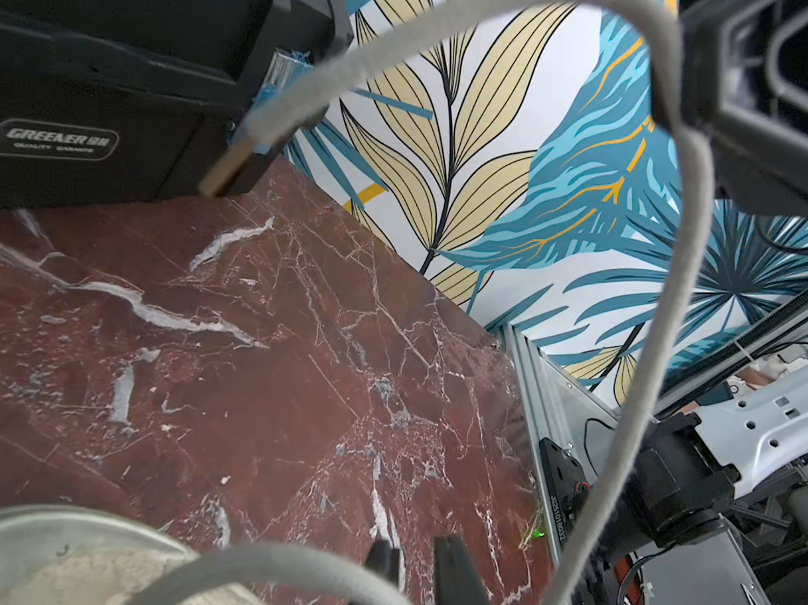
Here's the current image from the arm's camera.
camera depth of the black toolbox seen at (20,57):
17.6 cm
the black toolbox offset left or right of the fingertips:
15.6 cm to the left
gripper line to the black toolbox, vertical (wrist cam):
9.0 cm up
